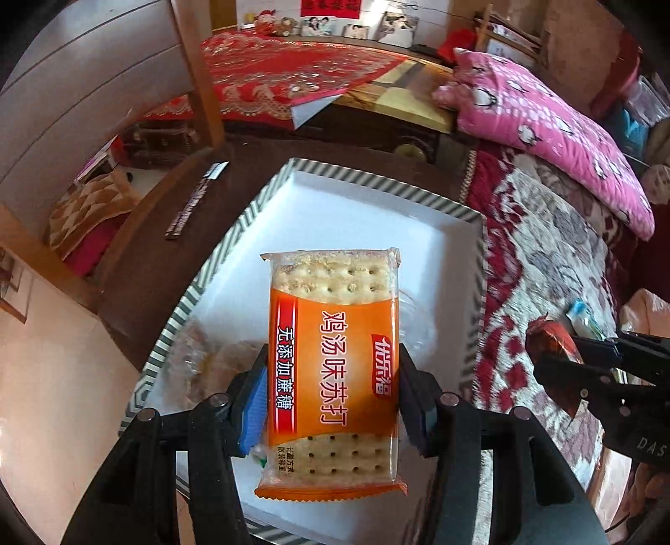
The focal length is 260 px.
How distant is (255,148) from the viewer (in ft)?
1.123

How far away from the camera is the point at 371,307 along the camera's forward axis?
10.7 centimetres

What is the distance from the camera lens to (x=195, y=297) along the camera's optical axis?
0.190 meters

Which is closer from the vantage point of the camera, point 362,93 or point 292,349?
point 292,349

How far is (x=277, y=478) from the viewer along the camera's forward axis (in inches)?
3.18

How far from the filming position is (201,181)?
0.296 meters

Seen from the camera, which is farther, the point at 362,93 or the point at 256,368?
the point at 362,93

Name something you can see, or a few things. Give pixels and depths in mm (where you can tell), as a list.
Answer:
- wooden chair [197, 67]
- dark wooden table [138, 268]: 235 mm
- red packet [549, 344]: 107 mm
- pink pillow [557, 126]

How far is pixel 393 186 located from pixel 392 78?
553mm

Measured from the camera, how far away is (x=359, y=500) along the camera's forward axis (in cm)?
13.8

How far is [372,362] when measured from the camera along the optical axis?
99 millimetres

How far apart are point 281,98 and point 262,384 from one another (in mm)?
609

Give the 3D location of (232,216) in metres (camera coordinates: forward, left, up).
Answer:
(0.271, 0.116, 0.075)

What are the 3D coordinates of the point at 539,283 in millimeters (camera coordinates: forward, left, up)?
(240, -250, -1)

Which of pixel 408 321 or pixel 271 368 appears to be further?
pixel 408 321

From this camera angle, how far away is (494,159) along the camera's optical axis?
0.337m

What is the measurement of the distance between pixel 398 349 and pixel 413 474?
4.95 inches

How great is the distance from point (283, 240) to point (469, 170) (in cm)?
32.3
